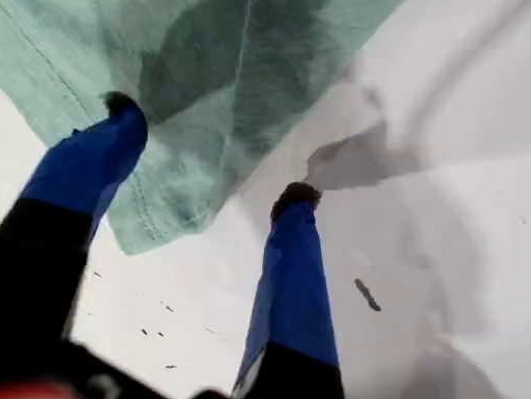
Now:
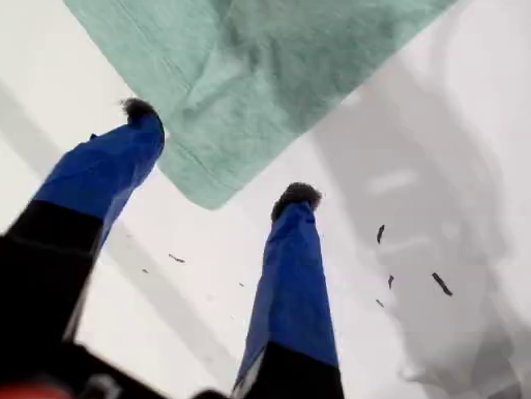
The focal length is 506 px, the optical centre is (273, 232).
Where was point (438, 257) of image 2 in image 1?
[362, 260]
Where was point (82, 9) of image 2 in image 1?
out of view
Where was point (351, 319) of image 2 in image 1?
hidden
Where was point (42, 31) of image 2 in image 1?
out of view
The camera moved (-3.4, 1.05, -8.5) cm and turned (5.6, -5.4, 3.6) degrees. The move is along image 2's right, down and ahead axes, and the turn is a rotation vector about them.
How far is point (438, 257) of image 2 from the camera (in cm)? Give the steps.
Same point in image 1: (362, 260)
Lens distortion: small
Without the rotation = (362, 260) rotated by (-5.6, 5.4, -3.6) degrees = (417, 304)
Parallax in y = 304 - 257 = 47 px
Pixels from centre = 304 - 232 = 72 px
Depth = (focal length · move down - pixels from centre · move ahead) / parallax = (506 · 1.05 - 72 · (-8.5)) / 47 = (531.3 - (-612)) / 47 = 1143.3 / 47 = 24.3 cm
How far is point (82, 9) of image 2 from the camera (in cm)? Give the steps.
Same point in image 1: out of view, so can't triangulate
Estimated depth ≈ 23.5 cm
